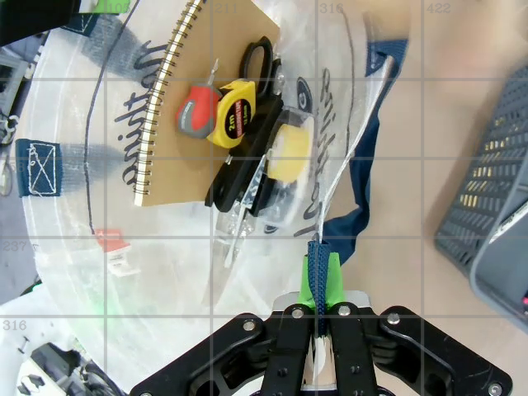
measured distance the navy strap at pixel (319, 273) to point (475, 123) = 13 in.
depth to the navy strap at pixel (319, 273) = 5 in.
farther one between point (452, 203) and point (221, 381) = Point (452, 203).
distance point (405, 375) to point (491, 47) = 17 in.
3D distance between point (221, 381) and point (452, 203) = 13 in.
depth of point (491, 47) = 11 in.
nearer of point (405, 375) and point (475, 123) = Point (405, 375).
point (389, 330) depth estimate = 4 in.
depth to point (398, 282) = 13 in.
